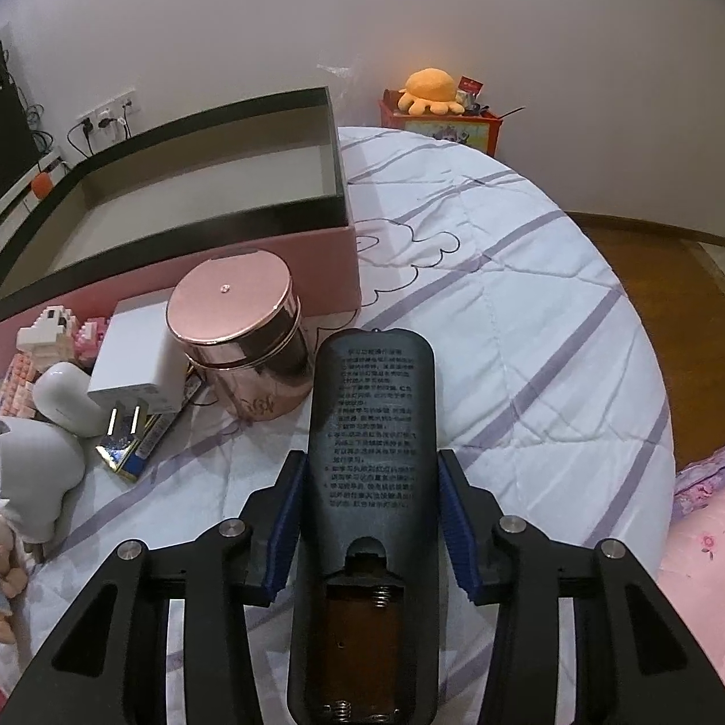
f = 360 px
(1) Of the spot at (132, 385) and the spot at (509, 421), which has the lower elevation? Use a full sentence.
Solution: Of the spot at (132, 385) and the spot at (509, 421), the spot at (509, 421) is lower.
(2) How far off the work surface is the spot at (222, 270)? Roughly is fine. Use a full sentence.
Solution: Relative to the work surface, the height of the spot at (222, 270) is 4 centimetres.
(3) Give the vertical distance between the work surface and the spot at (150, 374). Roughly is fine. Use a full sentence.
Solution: Measured up from the work surface, the spot at (150, 374) is at 3 centimetres.
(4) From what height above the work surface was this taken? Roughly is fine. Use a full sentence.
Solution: The lens's height over the work surface is 11 centimetres.
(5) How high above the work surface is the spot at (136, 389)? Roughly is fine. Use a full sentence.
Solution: The spot at (136, 389) is 3 centimetres above the work surface.
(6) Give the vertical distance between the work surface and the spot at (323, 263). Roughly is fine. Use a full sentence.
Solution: Relative to the work surface, the height of the spot at (323, 263) is 3 centimetres.
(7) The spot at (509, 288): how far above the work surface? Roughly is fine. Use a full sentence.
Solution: Relative to the work surface, the height of the spot at (509, 288) is 0 centimetres.
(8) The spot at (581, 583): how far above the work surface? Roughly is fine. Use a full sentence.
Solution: Relative to the work surface, the height of the spot at (581, 583) is 4 centimetres.
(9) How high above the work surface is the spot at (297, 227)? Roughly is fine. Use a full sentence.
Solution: The spot at (297, 227) is 4 centimetres above the work surface.
